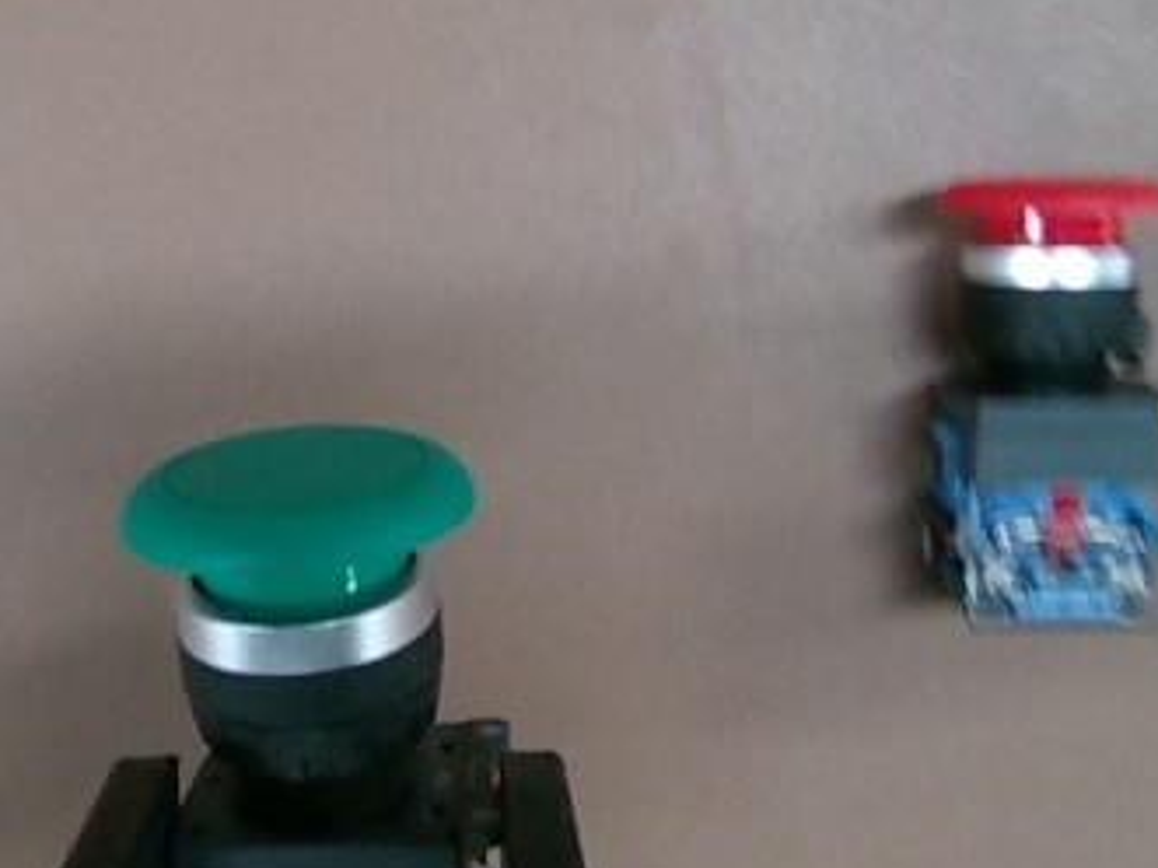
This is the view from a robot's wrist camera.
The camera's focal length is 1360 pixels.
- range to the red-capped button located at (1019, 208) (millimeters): 231
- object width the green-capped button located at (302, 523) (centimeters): 3.6
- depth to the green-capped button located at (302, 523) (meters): 0.138
